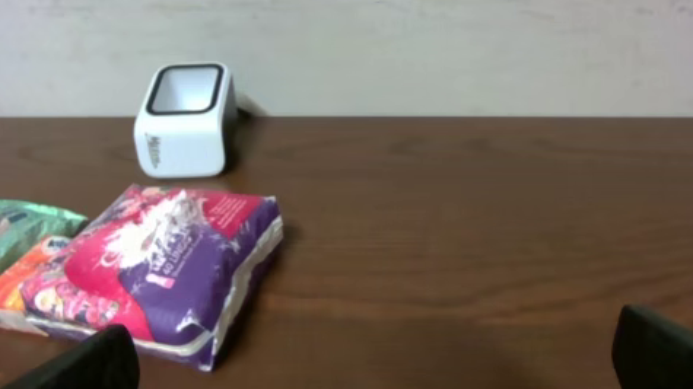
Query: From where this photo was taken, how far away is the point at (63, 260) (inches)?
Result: 11.9 in.
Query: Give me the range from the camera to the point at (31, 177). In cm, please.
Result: That's 50.9 cm.
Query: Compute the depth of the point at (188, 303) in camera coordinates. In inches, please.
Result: Looks like 10.7 in.
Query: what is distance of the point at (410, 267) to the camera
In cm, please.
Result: I'd say 36.3 cm.
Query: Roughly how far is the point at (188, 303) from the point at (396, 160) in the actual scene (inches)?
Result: My estimate is 11.5 in.
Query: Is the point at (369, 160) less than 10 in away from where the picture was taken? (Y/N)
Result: N
